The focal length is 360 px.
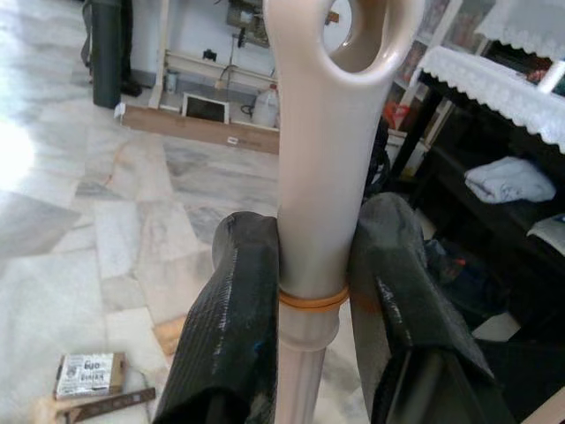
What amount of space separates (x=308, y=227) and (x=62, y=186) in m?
1.405

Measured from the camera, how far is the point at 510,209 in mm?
1058

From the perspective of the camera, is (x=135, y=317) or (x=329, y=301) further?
(x=135, y=317)

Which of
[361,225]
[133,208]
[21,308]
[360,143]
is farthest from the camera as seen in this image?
[133,208]

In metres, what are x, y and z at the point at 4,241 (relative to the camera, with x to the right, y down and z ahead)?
(-0.792, 0.087, 1.000)

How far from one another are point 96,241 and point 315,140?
1.187 meters

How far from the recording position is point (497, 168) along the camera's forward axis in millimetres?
1126

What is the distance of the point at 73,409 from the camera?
715 mm

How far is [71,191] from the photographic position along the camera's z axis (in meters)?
1.237

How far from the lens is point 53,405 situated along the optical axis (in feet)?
2.383

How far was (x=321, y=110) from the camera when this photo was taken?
2.67 inches

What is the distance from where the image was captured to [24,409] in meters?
0.712

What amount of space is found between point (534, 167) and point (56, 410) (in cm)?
141.4

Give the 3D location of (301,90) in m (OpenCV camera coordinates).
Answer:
(0.003, -0.022, 0.067)

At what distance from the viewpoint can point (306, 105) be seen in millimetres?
68

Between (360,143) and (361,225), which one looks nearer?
(360,143)

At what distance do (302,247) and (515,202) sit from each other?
3.947 feet

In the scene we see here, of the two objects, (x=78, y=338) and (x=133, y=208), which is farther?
(x=133, y=208)

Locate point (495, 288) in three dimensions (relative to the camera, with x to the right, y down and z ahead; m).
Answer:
(0.598, 0.224, 1.027)

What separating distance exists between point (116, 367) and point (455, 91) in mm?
1497

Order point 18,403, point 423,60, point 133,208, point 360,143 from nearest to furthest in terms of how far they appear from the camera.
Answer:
1. point 360,143
2. point 18,403
3. point 133,208
4. point 423,60

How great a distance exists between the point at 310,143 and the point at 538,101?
1.379m

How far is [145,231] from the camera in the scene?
1.187 m
